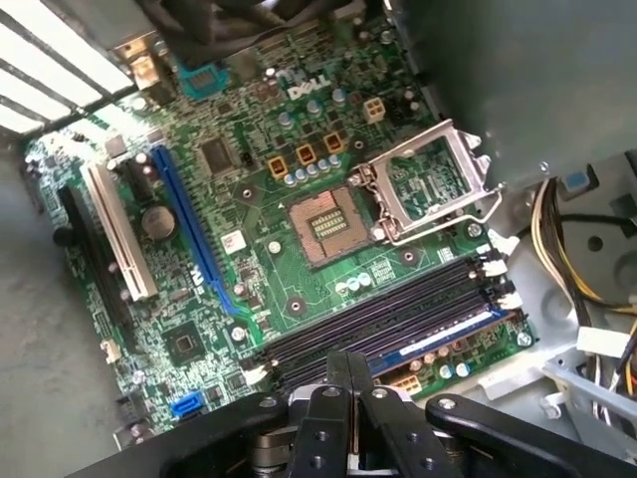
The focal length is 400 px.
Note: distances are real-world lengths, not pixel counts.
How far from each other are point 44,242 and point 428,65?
258 mm

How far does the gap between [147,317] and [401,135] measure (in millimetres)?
191

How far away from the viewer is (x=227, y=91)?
0.247 meters

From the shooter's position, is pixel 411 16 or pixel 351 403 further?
pixel 411 16

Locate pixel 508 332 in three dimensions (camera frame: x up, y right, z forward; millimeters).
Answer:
(-54, 115, 238)

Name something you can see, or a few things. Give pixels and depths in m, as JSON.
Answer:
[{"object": "ram", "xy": [443, 338], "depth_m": 0.209}, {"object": "open processor socket", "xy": [323, 222], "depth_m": 0.241}]

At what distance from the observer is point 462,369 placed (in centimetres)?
22.8

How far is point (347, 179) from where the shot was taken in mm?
242

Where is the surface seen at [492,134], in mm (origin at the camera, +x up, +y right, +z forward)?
(56, 90, 204)

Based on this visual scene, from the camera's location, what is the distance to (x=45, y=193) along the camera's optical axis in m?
0.245

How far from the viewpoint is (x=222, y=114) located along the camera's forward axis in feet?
0.804

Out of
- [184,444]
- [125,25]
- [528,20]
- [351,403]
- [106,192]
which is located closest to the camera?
[184,444]

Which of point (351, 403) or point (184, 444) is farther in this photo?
point (351, 403)

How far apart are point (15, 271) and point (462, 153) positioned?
9.83 inches

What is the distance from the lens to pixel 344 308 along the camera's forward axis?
0.778ft

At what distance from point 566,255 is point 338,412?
214 millimetres

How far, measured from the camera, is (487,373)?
0.808ft

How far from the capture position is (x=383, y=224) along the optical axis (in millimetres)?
237
